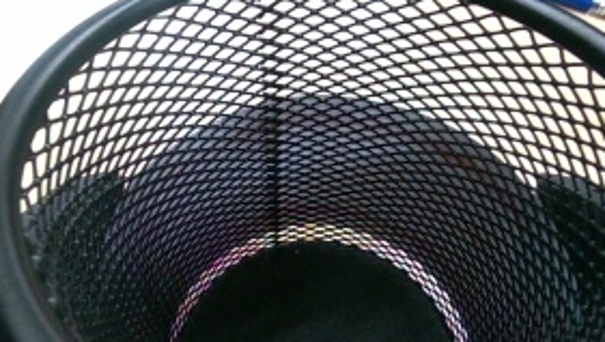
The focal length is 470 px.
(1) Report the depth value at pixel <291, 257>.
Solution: I'd say 6.9 inches.
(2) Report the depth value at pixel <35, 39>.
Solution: I'd say 11.2 inches.
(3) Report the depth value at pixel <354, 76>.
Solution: I'd say 5.6 inches.
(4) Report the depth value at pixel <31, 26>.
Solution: I'd say 11.6 inches.
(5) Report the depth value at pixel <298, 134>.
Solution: I'd say 6.0 inches.
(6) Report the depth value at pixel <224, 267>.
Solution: I'd say 6.6 inches.
